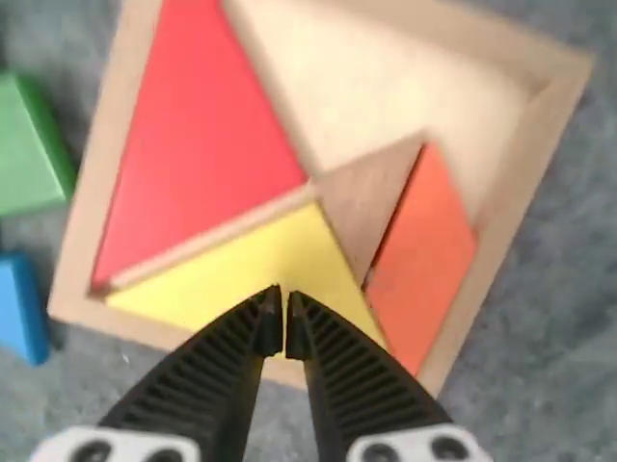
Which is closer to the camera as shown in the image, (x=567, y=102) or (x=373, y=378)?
(x=373, y=378)

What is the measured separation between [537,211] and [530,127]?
0.090ft

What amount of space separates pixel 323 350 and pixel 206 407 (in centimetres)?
3.0

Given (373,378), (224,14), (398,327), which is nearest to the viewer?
(373,378)

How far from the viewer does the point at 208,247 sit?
0.416 ft

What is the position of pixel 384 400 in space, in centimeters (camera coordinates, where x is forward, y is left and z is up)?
(8.6, -1.6, -3.4)

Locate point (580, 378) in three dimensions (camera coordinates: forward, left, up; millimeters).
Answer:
(150, -95, -53)

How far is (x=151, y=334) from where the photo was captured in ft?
0.434

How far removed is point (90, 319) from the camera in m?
0.131

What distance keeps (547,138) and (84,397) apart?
16.5cm

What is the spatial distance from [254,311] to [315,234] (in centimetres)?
2.9

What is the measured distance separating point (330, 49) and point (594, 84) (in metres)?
0.078

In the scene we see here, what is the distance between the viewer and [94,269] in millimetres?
127

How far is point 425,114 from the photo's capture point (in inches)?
5.00

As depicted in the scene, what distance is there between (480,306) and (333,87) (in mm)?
85

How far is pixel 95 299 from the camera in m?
0.130

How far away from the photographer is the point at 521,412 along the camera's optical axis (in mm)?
153

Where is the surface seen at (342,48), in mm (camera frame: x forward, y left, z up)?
(123, -11, 49)

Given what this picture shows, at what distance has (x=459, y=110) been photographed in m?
0.127

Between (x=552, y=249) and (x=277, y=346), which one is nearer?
(x=277, y=346)

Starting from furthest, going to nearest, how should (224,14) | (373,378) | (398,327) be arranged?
1. (398,327)
2. (224,14)
3. (373,378)

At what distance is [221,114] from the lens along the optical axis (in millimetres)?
118
